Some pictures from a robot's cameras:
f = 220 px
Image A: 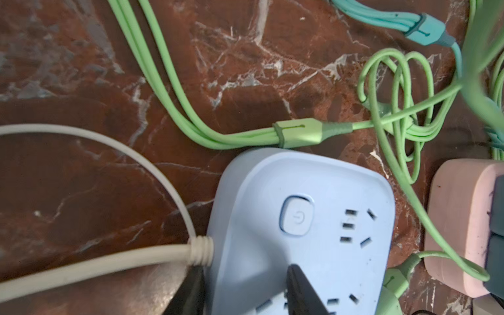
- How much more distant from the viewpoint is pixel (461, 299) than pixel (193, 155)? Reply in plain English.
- It's 12.1 cm farther away.
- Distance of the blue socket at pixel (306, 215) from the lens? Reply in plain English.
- It's about 9.8 cm away.
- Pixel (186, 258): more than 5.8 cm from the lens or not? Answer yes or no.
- Yes
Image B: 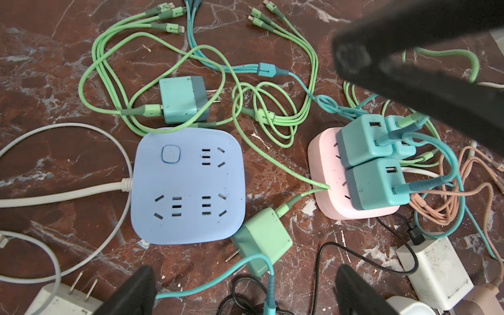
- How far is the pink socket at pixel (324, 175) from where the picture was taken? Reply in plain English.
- Roughly 24.0 cm.
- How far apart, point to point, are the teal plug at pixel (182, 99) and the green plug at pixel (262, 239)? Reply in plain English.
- Roughly 14.9 cm in a straight line.
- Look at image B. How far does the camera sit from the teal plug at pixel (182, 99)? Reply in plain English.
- Estimated at 22.0 cm.
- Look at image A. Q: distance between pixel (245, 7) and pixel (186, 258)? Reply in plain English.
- 11.4 cm or so.
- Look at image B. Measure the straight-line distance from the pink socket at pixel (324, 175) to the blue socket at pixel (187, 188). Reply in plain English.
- It's about 14.2 cm.
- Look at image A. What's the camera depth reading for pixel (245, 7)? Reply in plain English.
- Pixel (245, 7) sits about 11.0 cm away.
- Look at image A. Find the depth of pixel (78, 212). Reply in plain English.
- I'd say 9.0 cm.
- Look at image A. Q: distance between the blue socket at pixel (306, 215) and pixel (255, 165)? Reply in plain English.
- ~3.2 cm
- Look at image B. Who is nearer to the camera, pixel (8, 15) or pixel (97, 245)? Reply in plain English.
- Pretty sure it's pixel (97, 245).
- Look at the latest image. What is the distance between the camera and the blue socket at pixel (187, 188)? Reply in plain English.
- The depth is 19.5 cm.
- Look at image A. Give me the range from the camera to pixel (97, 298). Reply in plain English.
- It's about 9.7 cm away.
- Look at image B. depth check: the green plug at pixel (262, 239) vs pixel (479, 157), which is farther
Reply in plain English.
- Looks like pixel (479, 157).
